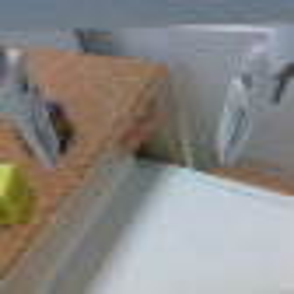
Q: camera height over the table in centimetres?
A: about 22.5 cm
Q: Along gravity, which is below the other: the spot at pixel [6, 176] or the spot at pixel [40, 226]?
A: the spot at pixel [40, 226]
